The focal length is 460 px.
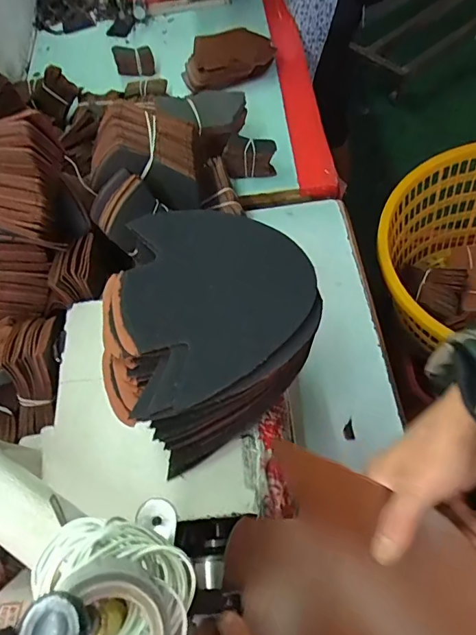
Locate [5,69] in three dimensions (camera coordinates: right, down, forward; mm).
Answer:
(-409, -437, 803)

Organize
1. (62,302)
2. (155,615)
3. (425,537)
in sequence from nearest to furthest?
(155,615)
(425,537)
(62,302)

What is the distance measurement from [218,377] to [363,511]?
0.485ft

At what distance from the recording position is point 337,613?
12.45 inches

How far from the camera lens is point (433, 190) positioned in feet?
3.059

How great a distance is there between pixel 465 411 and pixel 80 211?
0.430 metres

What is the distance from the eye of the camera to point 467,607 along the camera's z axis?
0.959 ft

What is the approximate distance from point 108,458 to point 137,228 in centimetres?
22.2

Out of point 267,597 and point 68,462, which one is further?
point 68,462

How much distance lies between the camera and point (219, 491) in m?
0.381

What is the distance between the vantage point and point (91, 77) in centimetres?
86.7

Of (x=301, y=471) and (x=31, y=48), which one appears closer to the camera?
(x=301, y=471)

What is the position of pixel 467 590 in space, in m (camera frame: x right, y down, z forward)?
(0.148, 0.176, 0.295)

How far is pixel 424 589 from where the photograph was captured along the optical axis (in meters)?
0.305

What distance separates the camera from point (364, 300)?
0.613 metres

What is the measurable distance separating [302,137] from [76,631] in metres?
0.722

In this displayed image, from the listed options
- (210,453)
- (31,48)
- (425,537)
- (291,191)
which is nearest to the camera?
(425,537)

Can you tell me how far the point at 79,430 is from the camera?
41.9 centimetres

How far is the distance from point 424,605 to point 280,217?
1.720 feet

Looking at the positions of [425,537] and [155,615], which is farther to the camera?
[425,537]

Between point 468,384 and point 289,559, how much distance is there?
0.181 m

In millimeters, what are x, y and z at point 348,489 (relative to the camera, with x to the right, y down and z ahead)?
(81, 127, 335)

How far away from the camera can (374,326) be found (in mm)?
599
